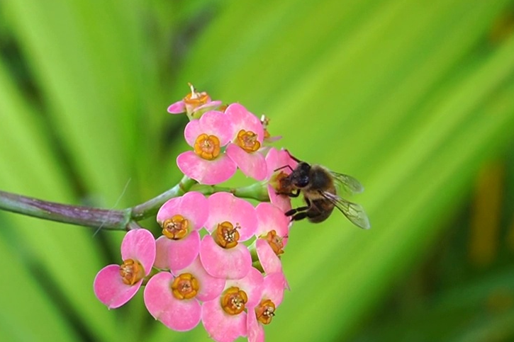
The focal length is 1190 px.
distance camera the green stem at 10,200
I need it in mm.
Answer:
About 136mm.
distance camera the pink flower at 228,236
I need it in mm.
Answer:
About 150mm.
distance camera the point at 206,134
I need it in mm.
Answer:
About 157mm.
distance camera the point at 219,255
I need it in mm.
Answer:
About 149mm.
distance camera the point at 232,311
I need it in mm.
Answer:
About 156mm.
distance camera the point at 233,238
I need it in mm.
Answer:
About 150mm.
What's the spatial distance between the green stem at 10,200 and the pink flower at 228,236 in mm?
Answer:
About 30mm.
